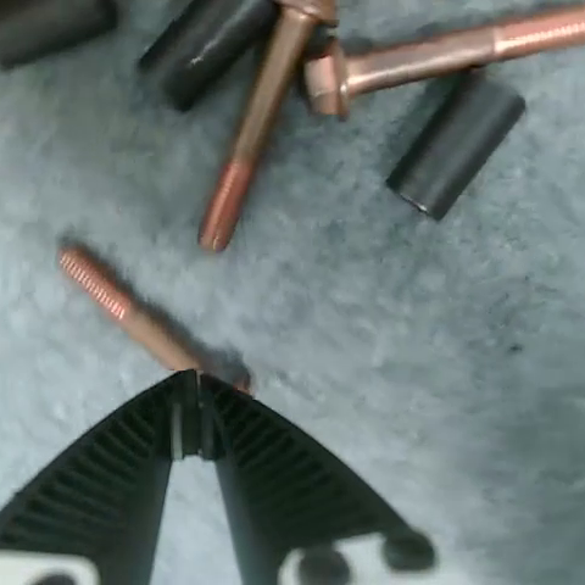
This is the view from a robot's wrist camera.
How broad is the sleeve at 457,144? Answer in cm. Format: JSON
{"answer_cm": 1.7}
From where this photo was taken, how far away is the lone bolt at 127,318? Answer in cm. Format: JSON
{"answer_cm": 16.8}
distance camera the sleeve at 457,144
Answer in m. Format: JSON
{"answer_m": 0.136}
